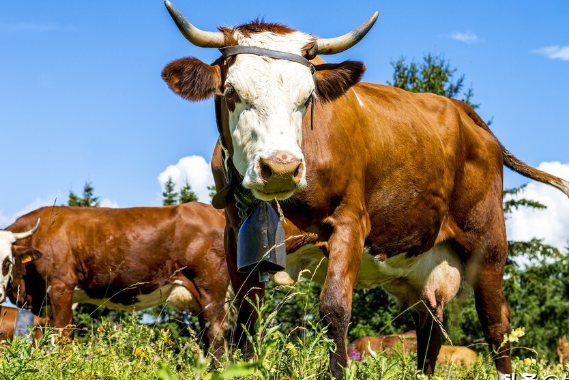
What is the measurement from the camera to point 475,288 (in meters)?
6.28

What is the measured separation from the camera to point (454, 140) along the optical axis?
6127mm

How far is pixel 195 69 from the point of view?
454 cm

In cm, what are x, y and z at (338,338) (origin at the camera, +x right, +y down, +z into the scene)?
(32, 86, 405)

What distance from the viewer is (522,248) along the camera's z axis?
2253 cm

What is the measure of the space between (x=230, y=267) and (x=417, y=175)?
169 cm

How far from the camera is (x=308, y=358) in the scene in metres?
3.33

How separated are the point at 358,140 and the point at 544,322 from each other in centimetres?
2288

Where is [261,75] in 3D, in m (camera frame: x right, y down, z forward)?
(-0.14, -0.71, 4.24)

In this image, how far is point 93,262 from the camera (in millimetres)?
12097

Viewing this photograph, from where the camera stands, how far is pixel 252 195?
180 inches

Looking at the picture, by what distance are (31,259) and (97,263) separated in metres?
1.21

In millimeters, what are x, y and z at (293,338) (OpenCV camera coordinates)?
(116, 1865, 8761)

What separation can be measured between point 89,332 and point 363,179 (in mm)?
3636

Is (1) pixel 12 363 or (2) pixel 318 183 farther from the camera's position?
(2) pixel 318 183

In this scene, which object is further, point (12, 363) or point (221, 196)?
point (221, 196)

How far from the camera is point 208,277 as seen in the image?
38.3 ft

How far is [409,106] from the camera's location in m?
5.95

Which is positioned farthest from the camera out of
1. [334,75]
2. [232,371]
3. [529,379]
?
[334,75]

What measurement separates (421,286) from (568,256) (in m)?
19.0

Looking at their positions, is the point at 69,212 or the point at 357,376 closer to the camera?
the point at 357,376

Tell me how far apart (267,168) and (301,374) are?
3.77 ft

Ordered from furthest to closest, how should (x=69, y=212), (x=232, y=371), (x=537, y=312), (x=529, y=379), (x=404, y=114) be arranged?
(x=537, y=312)
(x=69, y=212)
(x=404, y=114)
(x=529, y=379)
(x=232, y=371)
